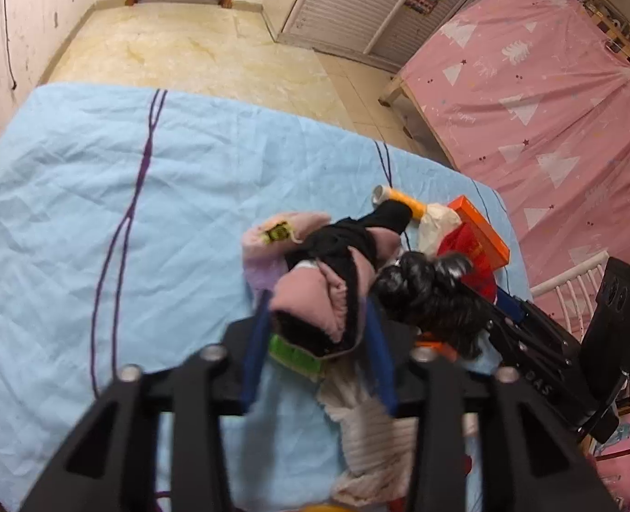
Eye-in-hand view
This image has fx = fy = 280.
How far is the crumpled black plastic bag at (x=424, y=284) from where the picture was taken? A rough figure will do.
About 14 cm

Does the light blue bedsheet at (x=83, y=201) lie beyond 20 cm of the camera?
No

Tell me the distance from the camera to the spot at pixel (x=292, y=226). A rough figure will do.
About 14 cm

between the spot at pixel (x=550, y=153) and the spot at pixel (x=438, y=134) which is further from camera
The spot at pixel (x=438, y=134)

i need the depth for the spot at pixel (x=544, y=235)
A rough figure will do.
About 105 cm

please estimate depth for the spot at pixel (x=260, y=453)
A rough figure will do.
About 12 cm

